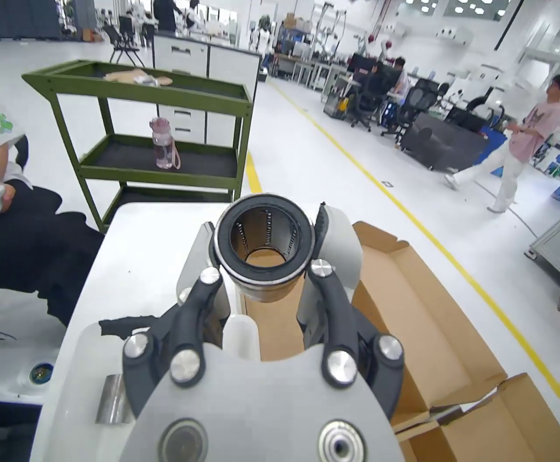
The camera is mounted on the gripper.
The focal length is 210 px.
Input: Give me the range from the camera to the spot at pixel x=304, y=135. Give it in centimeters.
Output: It's about 272.7 centimeters away.
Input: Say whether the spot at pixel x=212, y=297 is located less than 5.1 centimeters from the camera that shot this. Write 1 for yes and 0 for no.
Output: 0
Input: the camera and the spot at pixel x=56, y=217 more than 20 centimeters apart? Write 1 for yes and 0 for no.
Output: 1
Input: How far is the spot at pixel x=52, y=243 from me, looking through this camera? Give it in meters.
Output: That's 0.366 meters.
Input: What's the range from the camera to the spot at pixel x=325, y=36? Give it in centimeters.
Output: It's roughly 447.2 centimeters from the lens.
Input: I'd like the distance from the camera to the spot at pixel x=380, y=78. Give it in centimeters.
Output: It's about 307.4 centimeters away.
